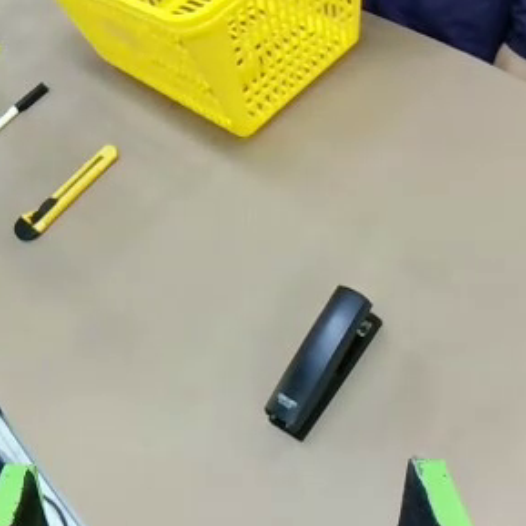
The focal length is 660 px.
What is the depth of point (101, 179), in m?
0.714
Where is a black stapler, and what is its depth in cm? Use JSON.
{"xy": [344, 328], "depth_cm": 48.1}
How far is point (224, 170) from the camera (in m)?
0.667
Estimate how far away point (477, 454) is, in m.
0.451
